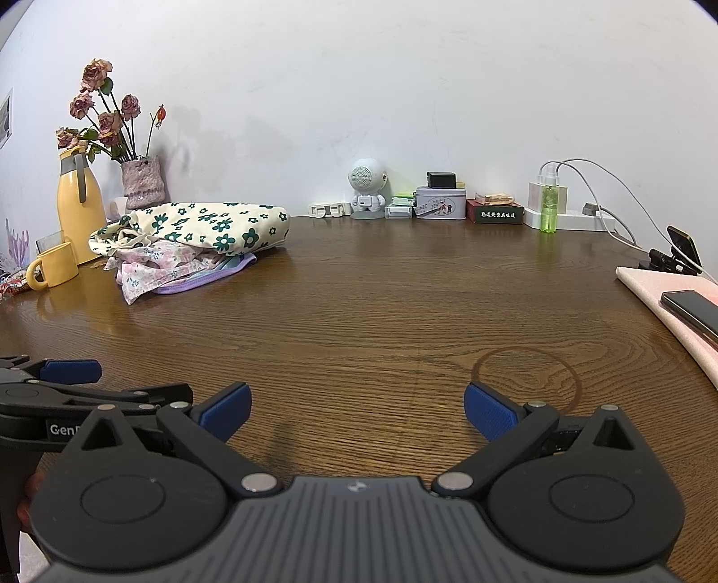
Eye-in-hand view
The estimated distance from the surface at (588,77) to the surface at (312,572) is 34 inches.
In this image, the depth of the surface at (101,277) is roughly 20 inches.
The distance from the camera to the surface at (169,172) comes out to 34 inches.
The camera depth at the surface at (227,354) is 10 inches.
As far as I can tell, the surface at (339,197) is 30 inches from the camera.
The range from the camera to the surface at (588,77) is 19 inches.
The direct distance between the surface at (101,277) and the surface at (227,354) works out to 19 inches.
